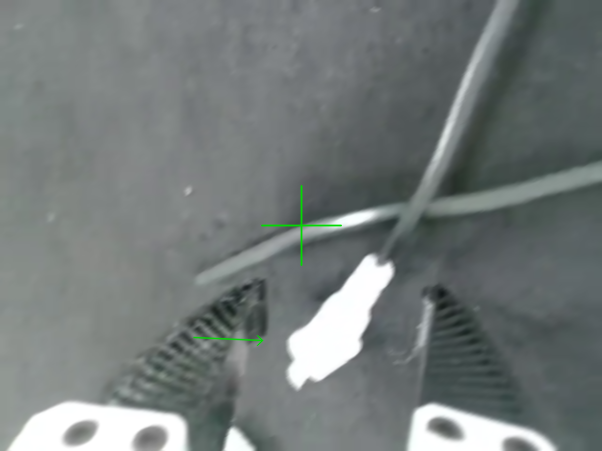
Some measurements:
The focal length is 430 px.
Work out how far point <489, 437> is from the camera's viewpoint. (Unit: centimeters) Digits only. 7.3
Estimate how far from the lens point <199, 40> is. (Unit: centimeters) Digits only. 12.1
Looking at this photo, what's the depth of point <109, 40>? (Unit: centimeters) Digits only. 12.4
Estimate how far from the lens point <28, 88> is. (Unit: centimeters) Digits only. 13.4
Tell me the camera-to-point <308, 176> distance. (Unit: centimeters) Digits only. 13.1
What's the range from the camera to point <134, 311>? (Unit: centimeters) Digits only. 16.1
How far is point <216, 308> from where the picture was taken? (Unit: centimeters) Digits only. 10.7
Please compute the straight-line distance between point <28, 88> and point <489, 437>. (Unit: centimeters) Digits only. 15.2
